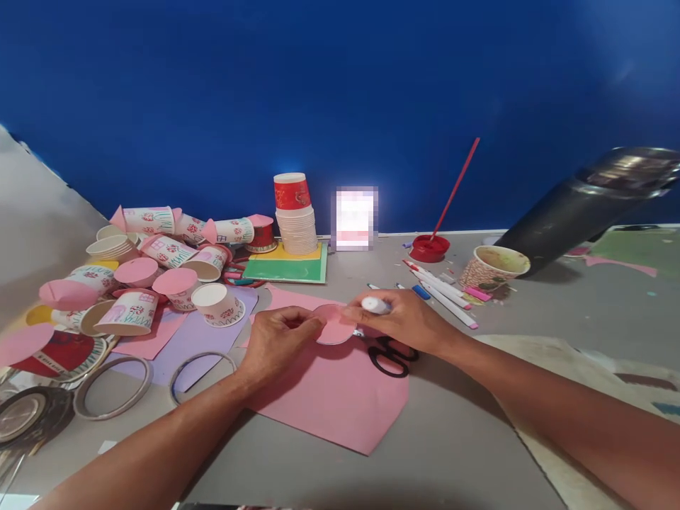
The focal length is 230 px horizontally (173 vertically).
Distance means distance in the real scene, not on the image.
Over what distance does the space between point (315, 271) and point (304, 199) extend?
0.182 meters

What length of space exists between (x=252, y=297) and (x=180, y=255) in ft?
0.515

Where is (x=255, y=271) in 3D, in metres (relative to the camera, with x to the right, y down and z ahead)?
(-0.163, 0.042, 0.419)

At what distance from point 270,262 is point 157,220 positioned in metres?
0.224

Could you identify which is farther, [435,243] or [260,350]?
[435,243]

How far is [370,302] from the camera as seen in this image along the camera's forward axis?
250 mm

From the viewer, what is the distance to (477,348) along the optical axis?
0.803 feet

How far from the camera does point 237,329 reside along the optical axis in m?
0.319

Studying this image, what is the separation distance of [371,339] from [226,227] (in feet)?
1.109

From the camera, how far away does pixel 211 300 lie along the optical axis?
28.3 cm

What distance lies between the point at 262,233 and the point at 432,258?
0.340m

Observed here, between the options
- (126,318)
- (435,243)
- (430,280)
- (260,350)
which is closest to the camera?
(260,350)

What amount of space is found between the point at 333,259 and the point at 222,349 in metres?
0.287

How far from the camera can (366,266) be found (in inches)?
18.40

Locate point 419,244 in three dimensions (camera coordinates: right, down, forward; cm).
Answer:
(15.1, -2.8, 48.3)

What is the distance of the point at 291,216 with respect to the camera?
0.404 meters

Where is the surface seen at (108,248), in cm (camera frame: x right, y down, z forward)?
(-40.1, -1.6, 32.5)

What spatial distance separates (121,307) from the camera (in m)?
0.265

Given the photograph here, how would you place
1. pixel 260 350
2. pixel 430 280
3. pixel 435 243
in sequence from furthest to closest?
pixel 435 243
pixel 430 280
pixel 260 350

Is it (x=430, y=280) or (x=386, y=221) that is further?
(x=386, y=221)

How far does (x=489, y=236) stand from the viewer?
58.1cm

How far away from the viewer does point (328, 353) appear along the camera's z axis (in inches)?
12.18
